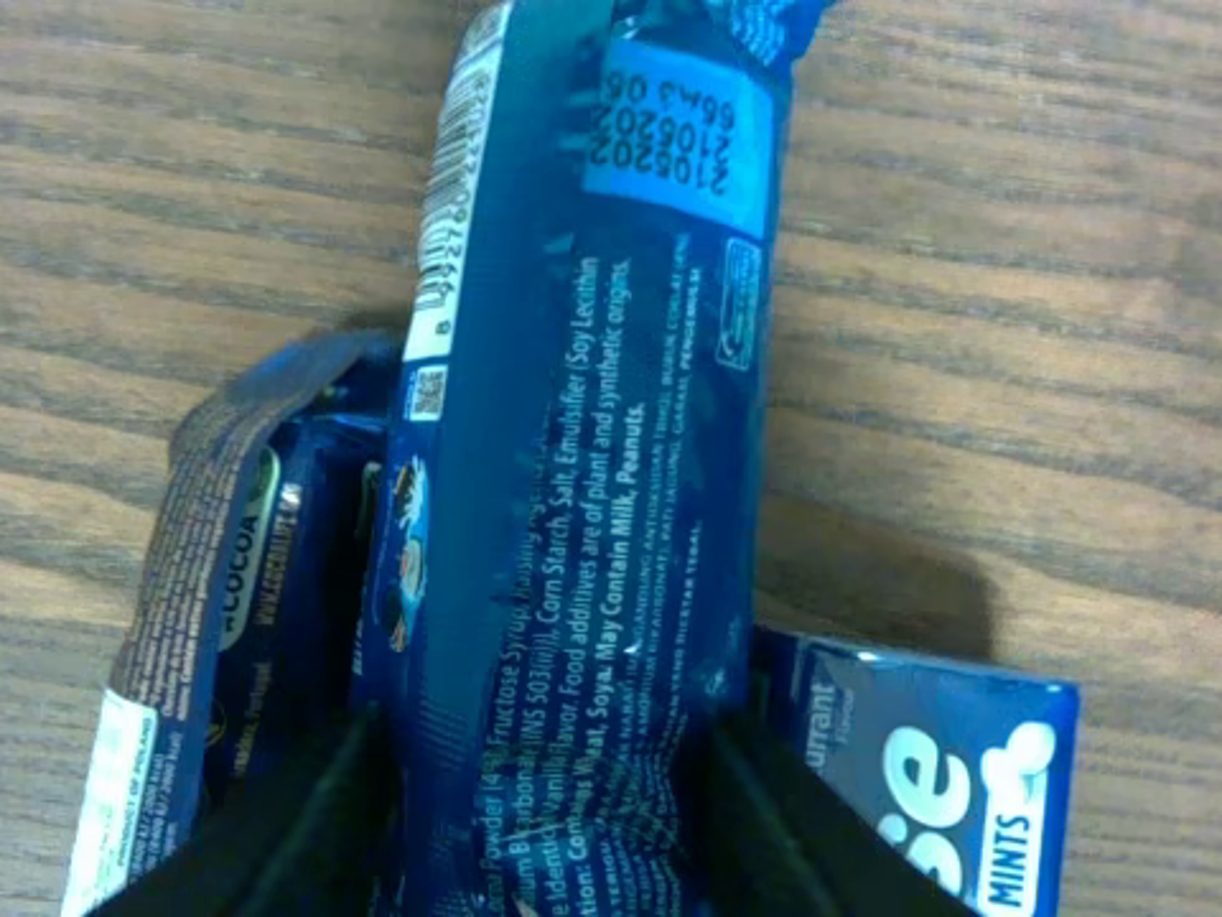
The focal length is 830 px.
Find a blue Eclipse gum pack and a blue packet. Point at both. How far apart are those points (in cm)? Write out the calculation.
Blue Eclipse gum pack: at (933, 737), depth ~ 9.7 cm
Blue packet: at (556, 653), depth ~ 8.1 cm
Gap across the image ~ 4.7 cm
Depth gap = 9.7 - 8.1 = 1.6 cm
Distance = sqrt(gap across the image**2 + depth gap**2) = sqrt(4.7**2 + 1.6**2) = 5.0 cm
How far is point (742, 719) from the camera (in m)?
0.09
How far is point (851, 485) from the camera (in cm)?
12.7
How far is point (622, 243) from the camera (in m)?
0.09
